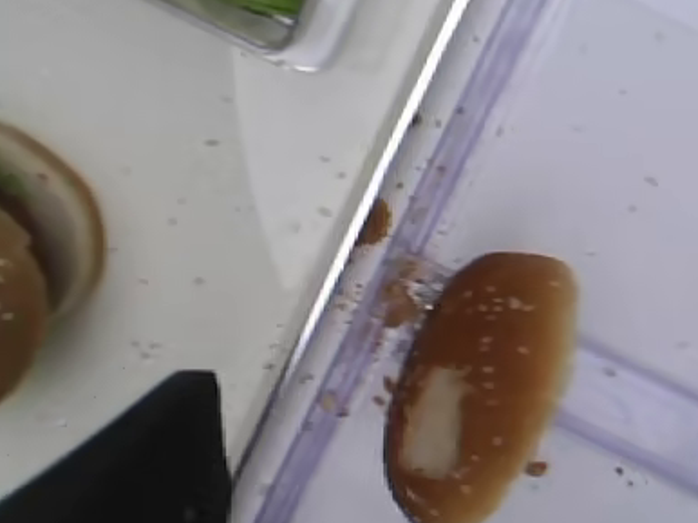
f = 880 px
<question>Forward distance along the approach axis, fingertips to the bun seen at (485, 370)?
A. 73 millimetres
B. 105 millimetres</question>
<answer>B. 105 millimetres</answer>
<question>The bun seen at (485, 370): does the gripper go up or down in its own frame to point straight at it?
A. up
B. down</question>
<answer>B. down</answer>
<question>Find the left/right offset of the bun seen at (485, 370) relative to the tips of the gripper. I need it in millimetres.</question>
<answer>3 millimetres right</answer>
